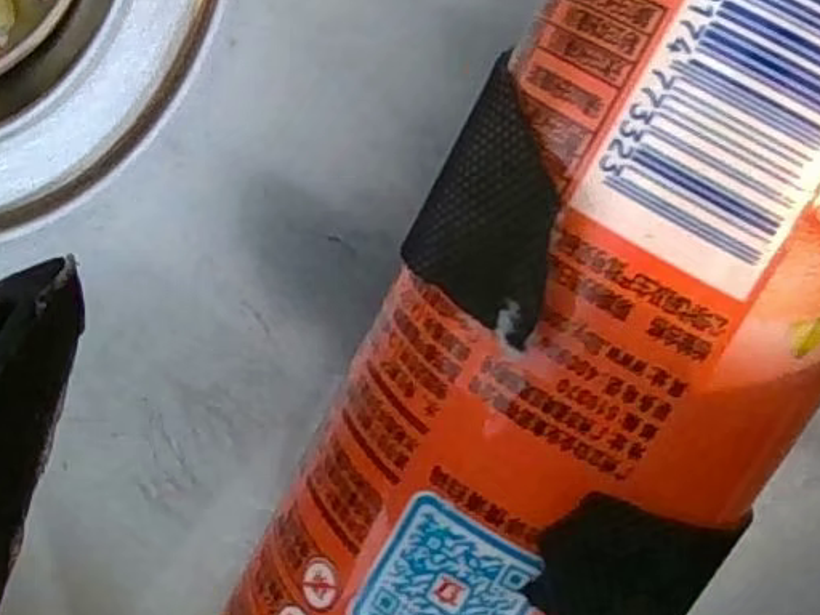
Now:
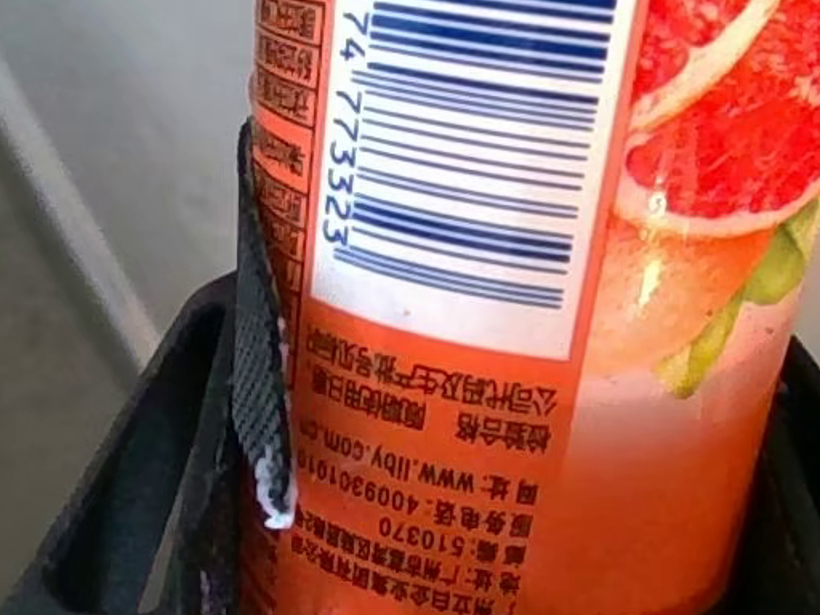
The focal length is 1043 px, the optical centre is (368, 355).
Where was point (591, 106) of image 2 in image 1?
moved
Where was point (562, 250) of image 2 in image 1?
moved
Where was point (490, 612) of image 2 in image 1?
moved
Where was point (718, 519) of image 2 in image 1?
on the gripper
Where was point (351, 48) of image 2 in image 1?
moved
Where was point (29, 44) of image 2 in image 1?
out of view
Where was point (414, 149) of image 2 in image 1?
moved
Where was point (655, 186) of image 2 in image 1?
moved
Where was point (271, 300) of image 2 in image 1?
on the gripper
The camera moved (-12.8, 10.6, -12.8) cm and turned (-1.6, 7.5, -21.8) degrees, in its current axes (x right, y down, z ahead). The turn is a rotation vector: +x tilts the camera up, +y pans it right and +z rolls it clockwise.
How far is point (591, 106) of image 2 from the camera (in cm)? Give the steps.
Match in image 1: it moved, so can't triangulate
Depth ≈ 6.6 cm
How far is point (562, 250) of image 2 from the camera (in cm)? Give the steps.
Match in image 1: it moved, so can't triangulate
Depth ≈ 6.9 cm
